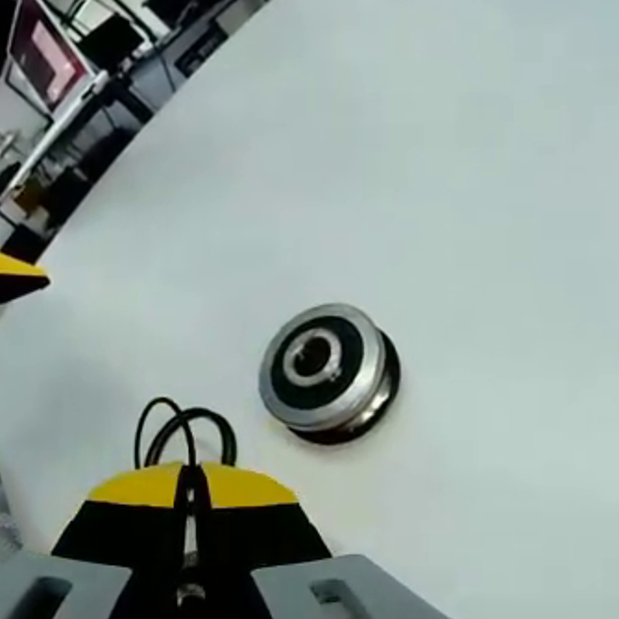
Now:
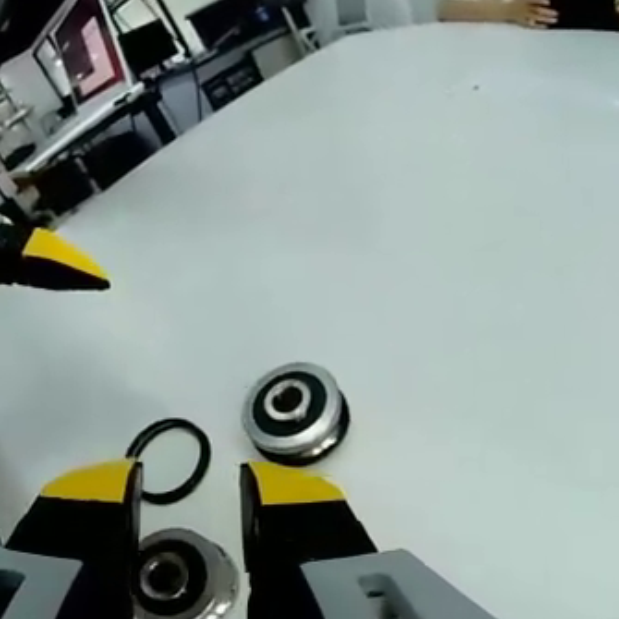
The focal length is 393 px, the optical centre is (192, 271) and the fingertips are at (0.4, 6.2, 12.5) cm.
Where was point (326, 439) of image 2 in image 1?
[375, 397]
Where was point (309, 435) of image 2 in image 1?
[350, 397]
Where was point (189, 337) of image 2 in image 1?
[194, 311]
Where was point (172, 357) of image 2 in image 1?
[180, 338]
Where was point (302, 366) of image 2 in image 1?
[322, 310]
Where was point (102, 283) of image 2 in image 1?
[43, 281]
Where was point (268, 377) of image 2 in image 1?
[284, 334]
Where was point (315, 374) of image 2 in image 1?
[340, 315]
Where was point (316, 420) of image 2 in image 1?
[356, 375]
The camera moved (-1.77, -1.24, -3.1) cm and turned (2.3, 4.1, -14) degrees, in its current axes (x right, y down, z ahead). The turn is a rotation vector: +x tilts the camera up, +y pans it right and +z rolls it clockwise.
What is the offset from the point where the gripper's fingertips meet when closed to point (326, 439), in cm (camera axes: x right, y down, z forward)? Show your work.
Same point in image 1: (375, 397)
Lens distortion: too large to triangulate
Estimated depth ≈ 13.6 cm
Right of the camera ≈ 5.2 cm
Down from the camera ≈ 6.5 cm
Offset = (right, down, depth) - fingertips = (5.2, 6.5, 13.6) - (0.4, 6.2, 12.5) = (4.8, 0.3, 1.1) cm
Is that point where the fingertips would close? maybe
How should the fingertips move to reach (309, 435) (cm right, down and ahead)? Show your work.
Same point in image 1: (350, 397)
Lens distortion: too large to triangulate
Estimated depth ≈ 13.5 cm
Right of the camera ≈ 4.4 cm
Down from the camera ≈ 6.2 cm
Offset = (right, down, depth) - fingertips = (4.4, 6.2, 13.5) - (0.4, 6.2, 12.5) = (4.0, 0.0, 1.0) cm
Is that point where the fingertips would close? maybe
